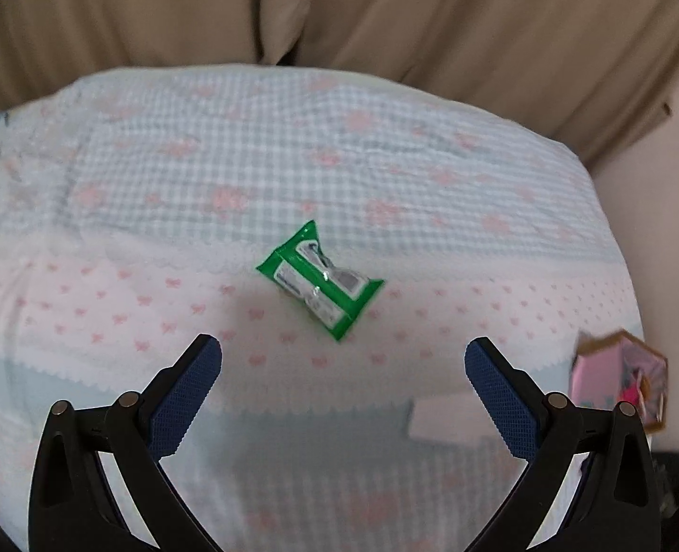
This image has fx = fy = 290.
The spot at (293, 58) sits 523 mm from the camera.
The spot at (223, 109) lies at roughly 401 mm from the camera.
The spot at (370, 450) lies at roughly 250 mm from the camera.
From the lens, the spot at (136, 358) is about 235 mm away.
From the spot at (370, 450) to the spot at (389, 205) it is 307 mm.
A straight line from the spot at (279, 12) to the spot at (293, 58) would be 161 mm long.
